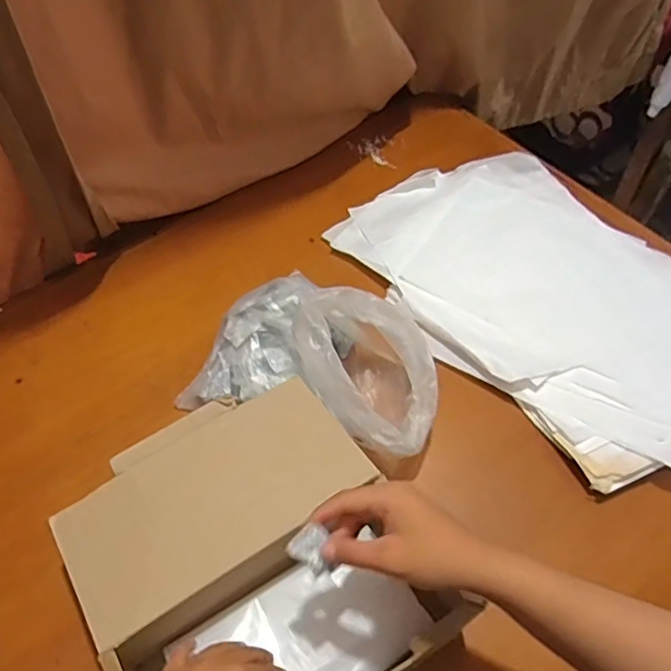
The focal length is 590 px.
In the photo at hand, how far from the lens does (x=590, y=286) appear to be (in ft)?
2.409

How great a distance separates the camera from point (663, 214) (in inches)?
64.81

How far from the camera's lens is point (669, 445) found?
60.9cm

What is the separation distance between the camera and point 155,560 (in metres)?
0.477

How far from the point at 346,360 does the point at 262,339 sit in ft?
0.357

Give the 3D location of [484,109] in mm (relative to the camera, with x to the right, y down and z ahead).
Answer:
(255, -386, 1071)

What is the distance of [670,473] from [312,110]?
613 mm

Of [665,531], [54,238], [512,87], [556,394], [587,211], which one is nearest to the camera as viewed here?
[665,531]

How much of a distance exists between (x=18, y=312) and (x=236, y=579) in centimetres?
47.5

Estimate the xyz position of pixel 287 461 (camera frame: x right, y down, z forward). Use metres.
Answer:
(-0.045, 0.117, 0.534)

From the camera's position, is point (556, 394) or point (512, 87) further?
point (512, 87)

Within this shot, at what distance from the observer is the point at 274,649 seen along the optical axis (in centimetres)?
48.4

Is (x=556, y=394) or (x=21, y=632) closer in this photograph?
(x=21, y=632)

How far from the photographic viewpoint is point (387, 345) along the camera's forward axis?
0.650 metres

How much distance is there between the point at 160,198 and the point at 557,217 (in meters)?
0.530

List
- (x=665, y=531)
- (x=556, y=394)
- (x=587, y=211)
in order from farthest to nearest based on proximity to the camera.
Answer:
(x=587, y=211), (x=556, y=394), (x=665, y=531)

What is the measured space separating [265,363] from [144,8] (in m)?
0.387

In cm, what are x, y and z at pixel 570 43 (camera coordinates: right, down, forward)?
(38.5, -47.8, 104.5)

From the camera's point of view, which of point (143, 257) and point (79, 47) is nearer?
point (79, 47)

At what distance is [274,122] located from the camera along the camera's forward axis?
2.656ft

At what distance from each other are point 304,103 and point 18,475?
57.6 centimetres

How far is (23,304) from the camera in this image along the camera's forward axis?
29.97 inches

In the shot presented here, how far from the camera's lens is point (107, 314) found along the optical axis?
2.410 feet
